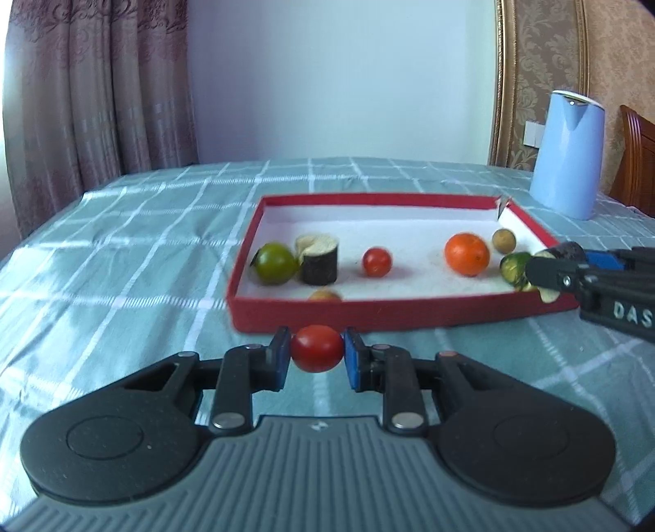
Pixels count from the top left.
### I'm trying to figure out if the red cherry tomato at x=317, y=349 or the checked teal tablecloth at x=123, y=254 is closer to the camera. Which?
the red cherry tomato

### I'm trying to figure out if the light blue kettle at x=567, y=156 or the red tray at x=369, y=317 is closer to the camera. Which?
the red tray

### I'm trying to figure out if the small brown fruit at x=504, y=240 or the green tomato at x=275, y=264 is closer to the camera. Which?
the green tomato

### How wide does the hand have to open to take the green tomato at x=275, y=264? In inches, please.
1.4 inches

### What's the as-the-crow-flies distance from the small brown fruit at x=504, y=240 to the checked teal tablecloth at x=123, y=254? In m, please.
0.434 metres

